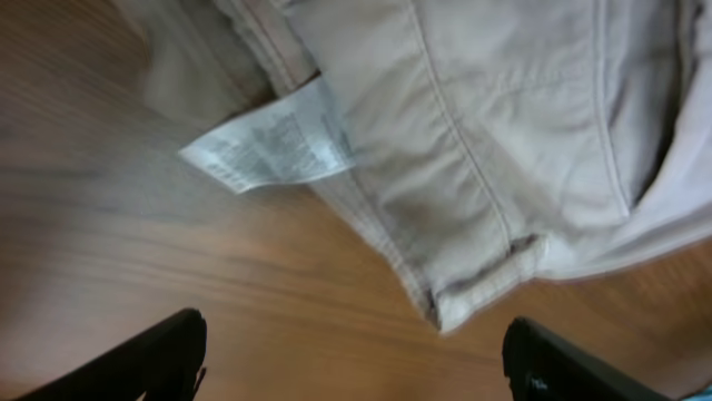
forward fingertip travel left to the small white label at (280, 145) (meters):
0.09
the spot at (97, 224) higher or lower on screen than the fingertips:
higher
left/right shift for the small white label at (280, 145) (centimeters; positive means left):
3
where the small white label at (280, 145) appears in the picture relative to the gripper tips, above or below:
above
